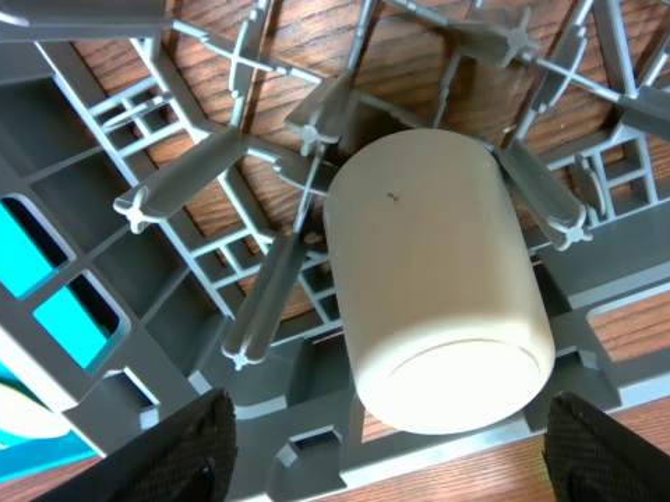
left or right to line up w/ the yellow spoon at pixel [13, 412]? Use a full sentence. To line up with the yellow spoon at pixel [13, 412], the gripper must shift left.
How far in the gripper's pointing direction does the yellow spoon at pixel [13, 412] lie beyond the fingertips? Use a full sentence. Projected onto the approach axis, the distance from the fingertips to the yellow spoon at pixel [13, 412] comes to 5.2 inches.
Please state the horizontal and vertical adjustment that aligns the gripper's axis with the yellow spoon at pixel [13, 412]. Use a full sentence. To line the gripper up with the yellow spoon at pixel [13, 412] in its own frame, it should move 9.0 inches to the left and 5.2 inches down.
